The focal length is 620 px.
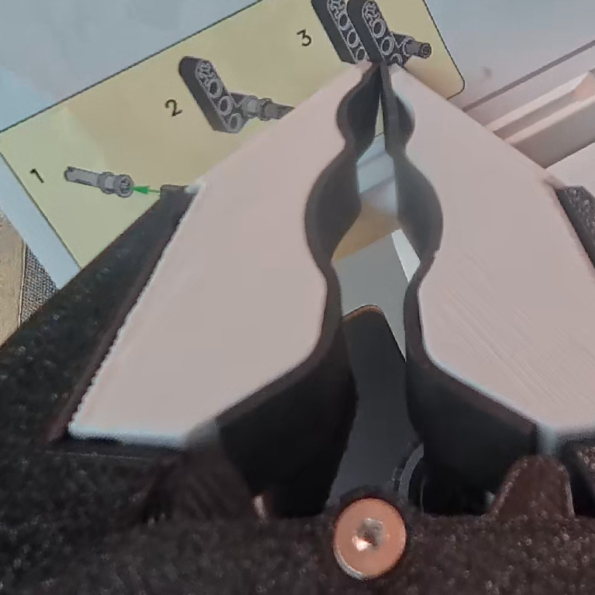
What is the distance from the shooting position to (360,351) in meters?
0.327

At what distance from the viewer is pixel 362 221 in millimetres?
152

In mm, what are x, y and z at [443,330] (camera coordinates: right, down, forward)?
(18, 3, 76)

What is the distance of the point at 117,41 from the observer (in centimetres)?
13.1

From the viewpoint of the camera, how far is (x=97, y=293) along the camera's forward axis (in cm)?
8.6

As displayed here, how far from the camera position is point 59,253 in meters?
0.154

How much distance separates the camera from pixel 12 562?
6.6 centimetres

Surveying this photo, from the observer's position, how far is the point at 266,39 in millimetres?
132

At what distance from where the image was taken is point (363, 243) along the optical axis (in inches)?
6.32

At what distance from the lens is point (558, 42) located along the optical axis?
0.134m

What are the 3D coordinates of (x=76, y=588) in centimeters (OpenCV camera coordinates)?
(-1.6, 2.1, 5.9)
